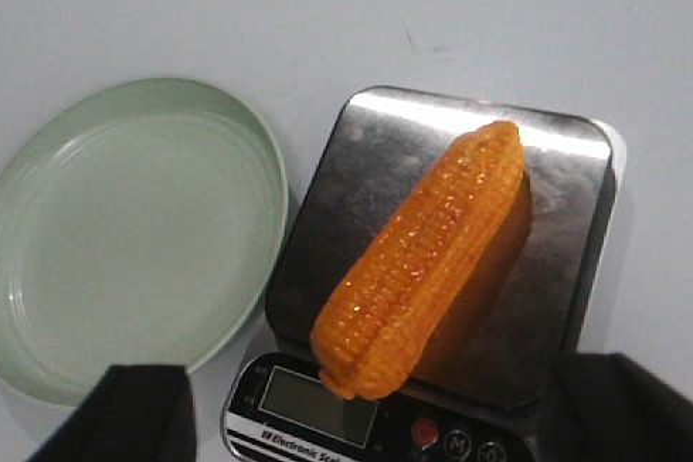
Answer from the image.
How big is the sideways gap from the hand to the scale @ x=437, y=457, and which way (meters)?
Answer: 0.033 right
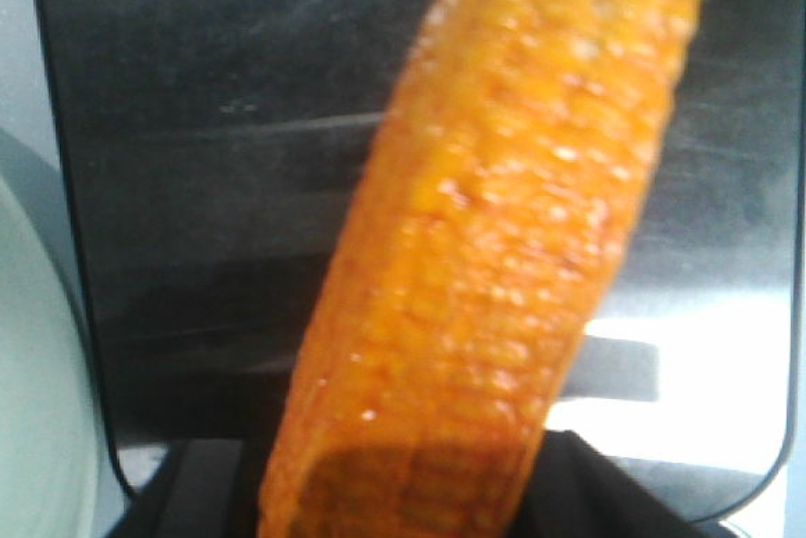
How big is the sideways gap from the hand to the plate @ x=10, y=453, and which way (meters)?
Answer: 0.093 left
